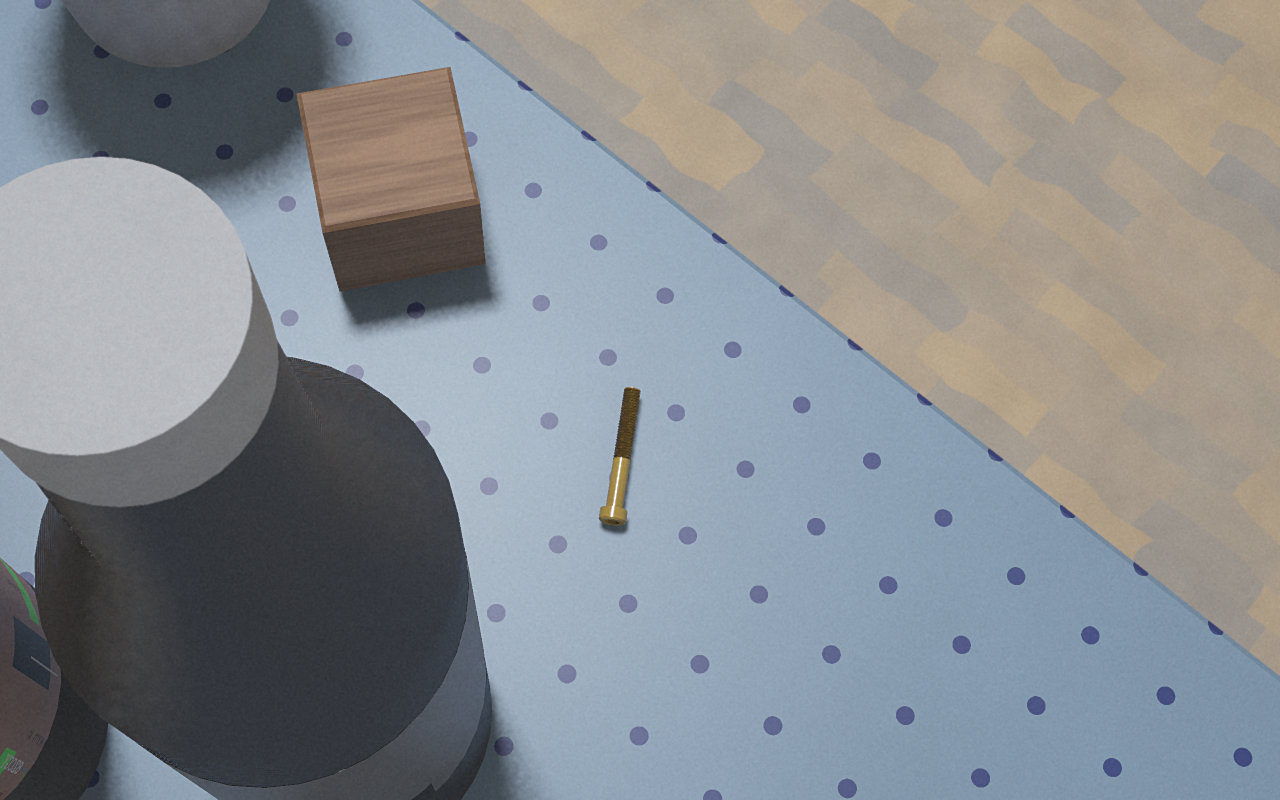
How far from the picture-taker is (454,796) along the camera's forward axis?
36.7cm

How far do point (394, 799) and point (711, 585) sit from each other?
10.5cm

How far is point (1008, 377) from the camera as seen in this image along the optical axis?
4.197 feet

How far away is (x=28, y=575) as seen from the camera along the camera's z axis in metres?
0.391

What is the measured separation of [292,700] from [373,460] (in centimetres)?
3.3

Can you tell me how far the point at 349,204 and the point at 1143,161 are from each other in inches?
41.76

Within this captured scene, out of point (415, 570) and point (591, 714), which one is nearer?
point (415, 570)

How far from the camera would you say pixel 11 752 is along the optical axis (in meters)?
0.325

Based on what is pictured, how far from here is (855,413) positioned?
0.413 m

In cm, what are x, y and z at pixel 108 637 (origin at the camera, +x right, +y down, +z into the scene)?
(-6.7, 3.0, 22.6)

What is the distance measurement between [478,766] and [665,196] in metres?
0.142

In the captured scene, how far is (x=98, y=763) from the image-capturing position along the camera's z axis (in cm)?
37.8

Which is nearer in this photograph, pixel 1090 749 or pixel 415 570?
pixel 415 570

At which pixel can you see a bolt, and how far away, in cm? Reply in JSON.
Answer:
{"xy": [621, 460], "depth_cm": 40.1}

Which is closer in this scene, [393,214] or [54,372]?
[54,372]

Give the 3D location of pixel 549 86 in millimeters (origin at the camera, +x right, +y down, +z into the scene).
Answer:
(-68, -234, 1340)

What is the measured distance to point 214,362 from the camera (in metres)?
0.165

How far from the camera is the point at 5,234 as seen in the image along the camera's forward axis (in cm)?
16.9
